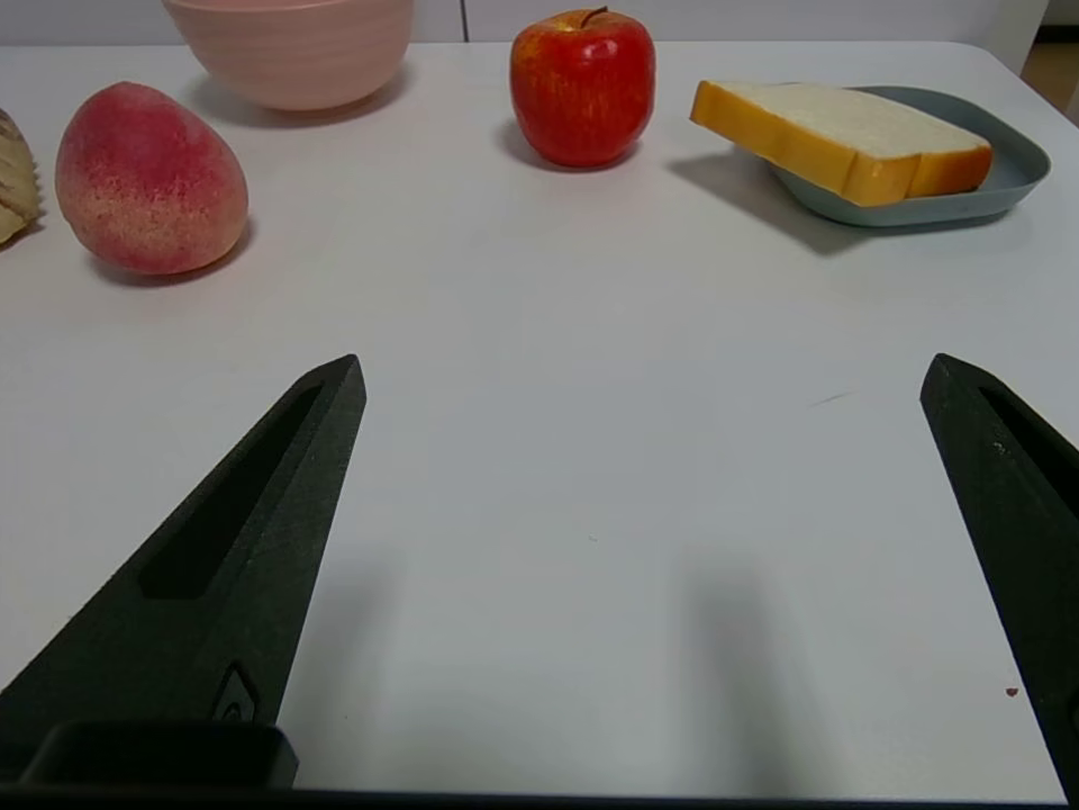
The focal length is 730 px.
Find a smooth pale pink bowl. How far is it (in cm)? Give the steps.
Position in the image: (290, 51)
Edge pixels: (196, 56), (402, 56)
Span in the image = 402 - 196 = 206 px
Real span: about 12.0 cm
Distance from the camera = focal length * real span / span in the image = 730 * 12.0 / 206 = 42.5 cm
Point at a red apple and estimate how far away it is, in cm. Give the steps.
Position in the image: (583, 86)
Edge pixels: (510, 88), (654, 88)
Span in the image = 654 - 510 = 144 px
Real span: about 7.5 cm
Distance from the camera = focal length * real span / span in the image = 730 * 7.5 / 144 = 38.0 cm
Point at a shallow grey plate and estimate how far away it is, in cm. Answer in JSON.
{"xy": [1011, 179], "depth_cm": 36.0}
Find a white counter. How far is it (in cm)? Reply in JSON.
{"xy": [572, 471], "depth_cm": 24.4}
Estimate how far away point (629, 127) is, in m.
0.382
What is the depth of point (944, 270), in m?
0.327
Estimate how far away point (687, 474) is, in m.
0.242
